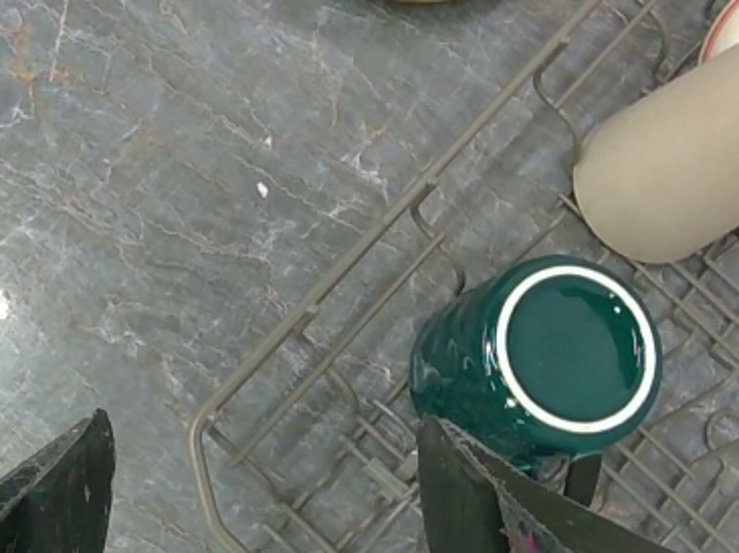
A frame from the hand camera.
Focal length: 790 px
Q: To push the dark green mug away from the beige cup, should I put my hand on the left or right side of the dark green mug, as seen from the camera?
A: Right.
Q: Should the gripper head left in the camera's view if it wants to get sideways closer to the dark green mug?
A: No.
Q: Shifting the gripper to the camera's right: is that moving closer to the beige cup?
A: Yes.
